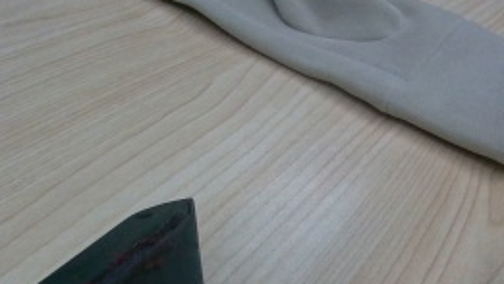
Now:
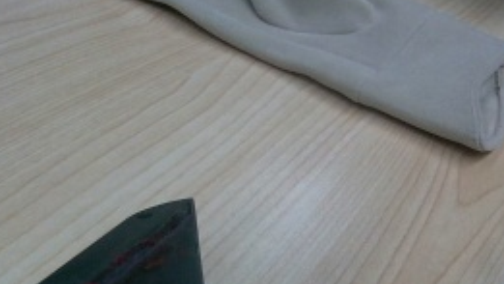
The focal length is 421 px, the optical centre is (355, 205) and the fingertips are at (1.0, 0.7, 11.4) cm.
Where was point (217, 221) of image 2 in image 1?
[242, 235]
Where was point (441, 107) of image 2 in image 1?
[472, 120]
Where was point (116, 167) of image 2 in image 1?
[138, 176]
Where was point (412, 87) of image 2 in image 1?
[442, 99]
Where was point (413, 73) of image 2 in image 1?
[443, 84]
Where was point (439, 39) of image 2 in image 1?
[468, 48]
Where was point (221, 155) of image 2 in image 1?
[245, 166]
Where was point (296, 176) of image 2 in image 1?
[323, 190]
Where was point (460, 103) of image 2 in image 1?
[492, 116]
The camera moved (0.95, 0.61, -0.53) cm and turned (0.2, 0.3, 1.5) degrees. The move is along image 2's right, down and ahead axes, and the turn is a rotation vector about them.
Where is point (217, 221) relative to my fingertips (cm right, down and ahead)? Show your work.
Match in image 1: (242, 235)
Lens distortion: small
Corrected for the turn = (242, 235) rotated by (-0.2, -0.3, -1.5) degrees = (240, 240)
Shift in x = 240 − 217 = 23 px
Pixels from centre = 240 − 355 = -115 px
Depth = (focal length × move right − pixels from centre × move ahead) ÷ shift = (421 × 0.95 − (-115) × (-0.53)) ÷ 23 = (399.95 − 60.95) ÷ 23 = 339 ÷ 23 = 14.7 cm
Right of the camera = (x − centre x) × depth ÷ focal length = (217 − 355) × 14.7 ÷ 421 = -4.8 cm
Down from the camera = (y − centre y) × depth ÷ focal length = (221 − 205) × 14.7 ÷ 421 = 0.6 cm
From the fingertips = (right, down, depth) − fingertips = (-4.8, 0.6, 14.7) − (1.0, 0.7, 11.4) = (-5.8, -0.1, 3.3) cm
Between the fingers? no
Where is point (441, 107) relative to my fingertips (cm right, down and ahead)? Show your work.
Match in image 1: (472, 120)
Lens distortion: small
Corrected for the turn = (472, 120) rotated by (-0.2, -0.3, -1.5) degrees = (467, 119)
Shift in x = 467 − 441 = 26 px
Pixels from centre = 467 − 355 = 112 px
Depth = (focal length × move right − pixels from centre × move ahead) ÷ shift = (421 × 0.95 − 112 × (-0.53)) ÷ 26 = (399.95 − (-59.36)) ÷ 26 = 459.31 ÷ 26 = 17.7 cm
Right of the camera = (x − centre x) × depth ÷ focal length = (441 − 355) × 17.7 ÷ 421 = 3.6 cm
Down from the camera = (y − centre y) × depth ÷ focal length = (107 − 205) × 17.7 ÷ 421 = -4.1 cm
From the fingertips = (right, down, depth) − fingertips = (3.6, -4.1, 17.7) − (1.0, 0.7, 11.4) = (2.6, -4.8, 6.3) cm
Between the fingers? no
